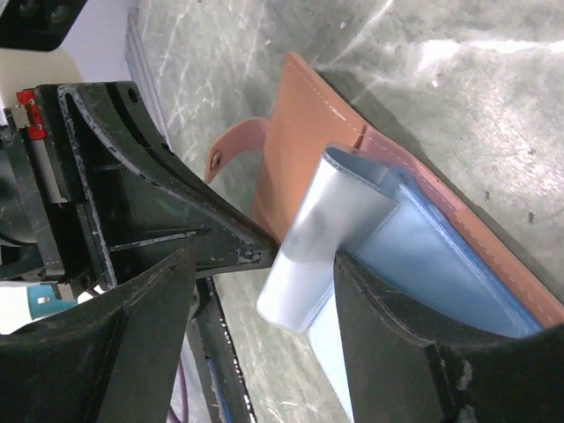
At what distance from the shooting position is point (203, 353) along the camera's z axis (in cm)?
37.6

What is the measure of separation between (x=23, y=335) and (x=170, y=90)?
0.35 m

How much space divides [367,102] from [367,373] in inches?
3.76

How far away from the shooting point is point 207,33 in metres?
0.28

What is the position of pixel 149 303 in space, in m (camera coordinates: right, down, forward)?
(-0.034, 0.023, 0.097)

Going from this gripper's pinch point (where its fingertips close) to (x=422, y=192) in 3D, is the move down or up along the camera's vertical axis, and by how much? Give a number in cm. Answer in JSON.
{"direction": "up", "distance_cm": 2.4}

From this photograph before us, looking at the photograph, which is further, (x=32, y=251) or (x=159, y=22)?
(x=159, y=22)

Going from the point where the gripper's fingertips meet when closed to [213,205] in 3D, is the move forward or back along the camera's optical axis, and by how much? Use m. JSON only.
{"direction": "forward", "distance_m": 0.039}

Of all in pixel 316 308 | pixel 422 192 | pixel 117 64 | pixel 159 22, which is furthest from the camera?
pixel 117 64

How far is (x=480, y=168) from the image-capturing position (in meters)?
0.11

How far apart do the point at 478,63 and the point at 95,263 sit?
177 millimetres

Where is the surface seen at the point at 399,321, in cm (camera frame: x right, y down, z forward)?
(2.4, 2.3, 7.9)

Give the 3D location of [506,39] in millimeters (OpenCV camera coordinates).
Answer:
(58, -44, 98)

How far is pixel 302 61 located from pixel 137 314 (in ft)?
0.43

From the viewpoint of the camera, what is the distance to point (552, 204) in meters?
0.09

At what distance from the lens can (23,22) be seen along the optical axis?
0.531 ft

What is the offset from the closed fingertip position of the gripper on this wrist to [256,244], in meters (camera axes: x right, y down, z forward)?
(-0.005, -0.001, 0.043)

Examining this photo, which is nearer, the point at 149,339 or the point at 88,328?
the point at 88,328

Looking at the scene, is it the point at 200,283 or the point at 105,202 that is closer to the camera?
the point at 105,202

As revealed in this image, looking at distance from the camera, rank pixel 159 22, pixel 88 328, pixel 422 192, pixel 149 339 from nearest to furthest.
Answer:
pixel 88 328, pixel 149 339, pixel 422 192, pixel 159 22

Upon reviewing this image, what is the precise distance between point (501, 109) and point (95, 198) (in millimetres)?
163

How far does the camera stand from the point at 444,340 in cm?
6.5

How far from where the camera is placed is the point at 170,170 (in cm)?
19.4

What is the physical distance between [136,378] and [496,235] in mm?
101

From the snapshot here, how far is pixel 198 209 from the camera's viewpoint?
185 millimetres

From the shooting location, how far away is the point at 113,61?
21.70 inches

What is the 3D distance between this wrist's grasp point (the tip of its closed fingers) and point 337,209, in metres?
0.04
